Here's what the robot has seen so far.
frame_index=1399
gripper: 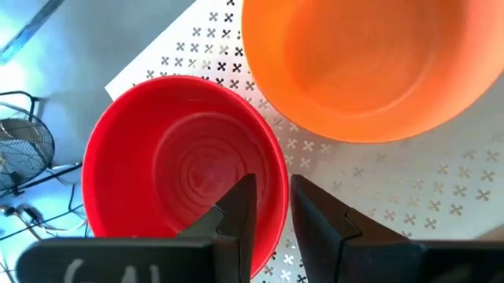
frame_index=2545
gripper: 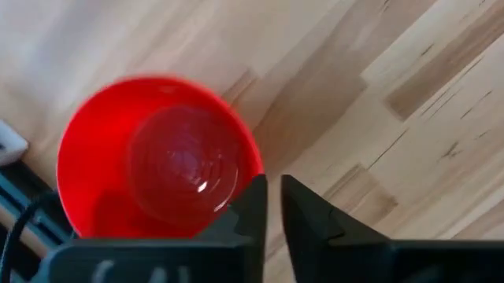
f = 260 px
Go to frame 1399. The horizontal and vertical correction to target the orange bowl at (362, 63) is 53 mm to the right and 49 mm up.
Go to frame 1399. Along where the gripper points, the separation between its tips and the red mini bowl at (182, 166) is 41 mm.
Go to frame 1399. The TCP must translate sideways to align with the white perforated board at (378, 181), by 67 mm to the right.
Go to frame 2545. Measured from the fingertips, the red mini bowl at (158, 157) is 94 mm away.
